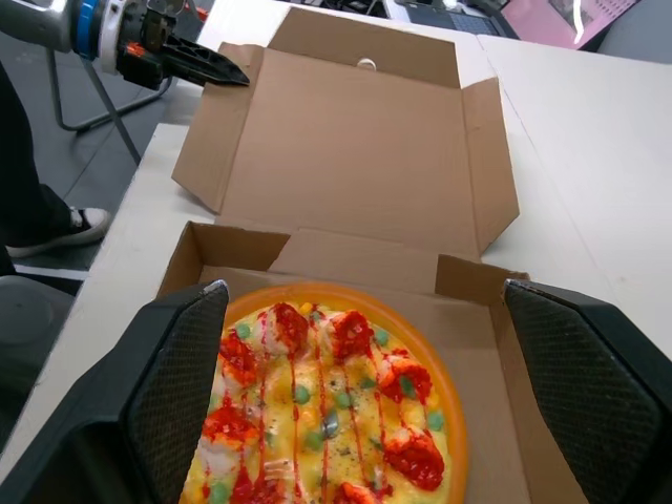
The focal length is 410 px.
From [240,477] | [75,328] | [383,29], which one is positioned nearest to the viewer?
[240,477]

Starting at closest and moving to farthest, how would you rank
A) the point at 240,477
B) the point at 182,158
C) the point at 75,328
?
the point at 240,477 → the point at 75,328 → the point at 182,158

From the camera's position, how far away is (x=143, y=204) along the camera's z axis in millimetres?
316

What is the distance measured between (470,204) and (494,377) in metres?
0.158

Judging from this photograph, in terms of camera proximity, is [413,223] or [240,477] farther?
[413,223]

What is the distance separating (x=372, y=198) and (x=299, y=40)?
0.213m

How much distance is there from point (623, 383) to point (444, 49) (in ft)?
1.480

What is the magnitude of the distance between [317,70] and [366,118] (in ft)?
0.271

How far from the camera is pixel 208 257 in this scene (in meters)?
0.285

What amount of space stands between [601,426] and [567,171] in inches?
16.94

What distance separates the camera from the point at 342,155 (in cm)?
38.0

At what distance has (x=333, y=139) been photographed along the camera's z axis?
39.2 centimetres

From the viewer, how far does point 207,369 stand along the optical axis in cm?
8.6

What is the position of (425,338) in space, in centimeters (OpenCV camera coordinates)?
(6.2, 5.8, 28.2)

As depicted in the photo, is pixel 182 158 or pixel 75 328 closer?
pixel 75 328

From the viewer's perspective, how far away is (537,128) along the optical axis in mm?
471

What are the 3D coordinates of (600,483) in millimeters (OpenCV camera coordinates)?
(44, 38, 68)

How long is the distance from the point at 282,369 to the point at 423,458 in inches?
3.56

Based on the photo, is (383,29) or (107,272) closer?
(107,272)

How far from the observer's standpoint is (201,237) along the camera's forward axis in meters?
0.272

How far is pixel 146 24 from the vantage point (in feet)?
1.097

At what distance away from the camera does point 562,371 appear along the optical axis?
0.078 m

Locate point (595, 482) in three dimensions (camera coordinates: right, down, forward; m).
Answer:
(0.044, 0.039, 0.069)
